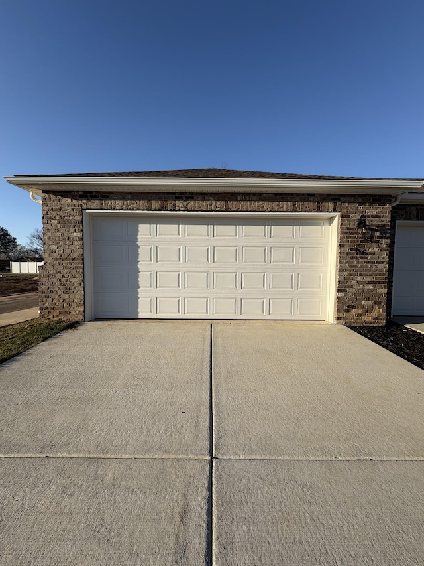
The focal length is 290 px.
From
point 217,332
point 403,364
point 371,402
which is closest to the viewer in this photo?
point 371,402

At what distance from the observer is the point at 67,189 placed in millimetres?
6316

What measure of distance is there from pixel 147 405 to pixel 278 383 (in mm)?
1573

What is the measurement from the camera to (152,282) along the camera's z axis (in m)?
6.74

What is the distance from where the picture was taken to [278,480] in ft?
6.68

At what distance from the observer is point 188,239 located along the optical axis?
667 cm

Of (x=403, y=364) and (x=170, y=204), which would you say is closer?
(x=403, y=364)

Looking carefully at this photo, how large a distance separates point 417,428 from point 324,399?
32.3 inches

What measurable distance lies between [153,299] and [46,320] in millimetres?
2412

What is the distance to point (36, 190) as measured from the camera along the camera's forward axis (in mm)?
6633

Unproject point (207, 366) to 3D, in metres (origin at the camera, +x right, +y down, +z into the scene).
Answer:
(-0.06, 1.15, 4.05)

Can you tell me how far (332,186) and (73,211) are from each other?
5.56 meters

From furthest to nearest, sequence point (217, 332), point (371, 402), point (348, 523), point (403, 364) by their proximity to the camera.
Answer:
point (217, 332)
point (403, 364)
point (371, 402)
point (348, 523)

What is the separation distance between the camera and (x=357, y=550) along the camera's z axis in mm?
1549

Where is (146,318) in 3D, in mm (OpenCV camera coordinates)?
(-1522, 819, 6840)

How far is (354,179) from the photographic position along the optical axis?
609 centimetres

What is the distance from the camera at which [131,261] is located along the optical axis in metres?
6.70

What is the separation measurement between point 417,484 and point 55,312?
6.76 metres

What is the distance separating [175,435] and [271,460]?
31.9 inches

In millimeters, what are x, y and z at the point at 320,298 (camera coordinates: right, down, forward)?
(2511, 369, 6797)

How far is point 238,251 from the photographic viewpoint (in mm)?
6688

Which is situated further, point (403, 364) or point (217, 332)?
point (217, 332)

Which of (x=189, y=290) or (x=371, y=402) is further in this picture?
(x=189, y=290)
